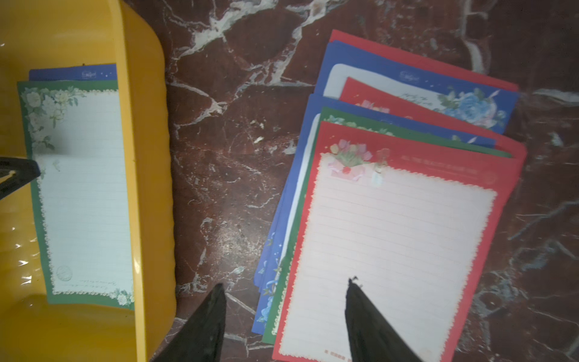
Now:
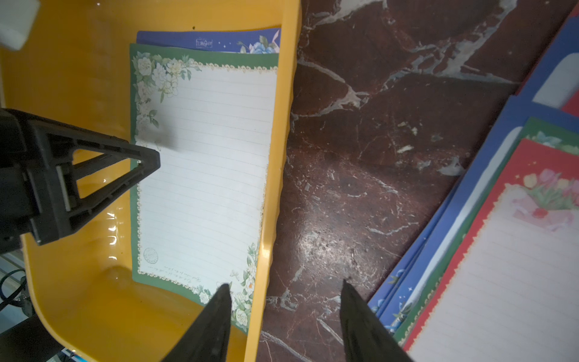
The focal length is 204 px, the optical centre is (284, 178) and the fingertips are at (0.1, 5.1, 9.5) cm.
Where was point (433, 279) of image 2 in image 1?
[294, 233]
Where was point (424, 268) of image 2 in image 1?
[285, 226]
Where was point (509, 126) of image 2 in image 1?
[313, 114]
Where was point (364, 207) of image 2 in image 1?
[240, 189]
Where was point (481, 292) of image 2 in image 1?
[327, 235]
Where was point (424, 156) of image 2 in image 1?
[272, 143]
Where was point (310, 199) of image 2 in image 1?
[200, 191]
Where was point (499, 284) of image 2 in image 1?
[336, 227]
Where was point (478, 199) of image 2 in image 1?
[307, 168]
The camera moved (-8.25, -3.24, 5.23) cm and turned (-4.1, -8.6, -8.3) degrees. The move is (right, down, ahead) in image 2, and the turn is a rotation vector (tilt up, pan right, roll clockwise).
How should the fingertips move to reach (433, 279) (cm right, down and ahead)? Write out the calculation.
Match in image 1: (294, 233)
Lens distortion: small
Without the rotation = (294, 233) rotated by (4.1, 8.6, 8.3) degrees = (318, 221)
Shift in x = 318 − 433 = -115 px
Pixels from centre = 318 − 284 = 34 px
Depth = (focal length × move right − pixels from centre × move ahead) / shift = (204 × (-8.25) − 34 × 5.23) / (-115) = (-1683 − 177.82) / (-115) = -1860.82 / (-115) = 16.2 cm
Right of the camera ≈ 11.9 cm
Down from the camera ≈ 7.5 cm
From the fingertips = (right, down, depth) − fingertips = (11.9, 7.5, 16.2) − (0.1, 5.1, 9.5) = (11.8, 2.4, 6.7) cm
Between the fingers? no
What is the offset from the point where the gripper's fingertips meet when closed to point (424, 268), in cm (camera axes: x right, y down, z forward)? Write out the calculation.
Match in image 1: (285, 226)
Lens distortion: small
Without the rotation = (285, 226) rotated by (4.1, 8.6, 8.3) degrees = (310, 213)
Shift in x = 310 − 424 = -114 px
Pixels from centre = 310 − 284 = 26 px
Depth = (focal length × move right − pixels from centre × move ahead) / shift = (204 × (-8.25) − 26 × 5.23) / (-114) = (-1683 − 135.98) / (-114) = -1818.98 / (-114) = 16.0 cm
Right of the camera ≈ 11.0 cm
Down from the camera ≈ 6.6 cm
From the fingertips = (right, down, depth) − fingertips = (11.0, 6.6, 16.0) − (0.1, 5.1, 9.5) = (10.9, 1.5, 6.5) cm
Between the fingers? no
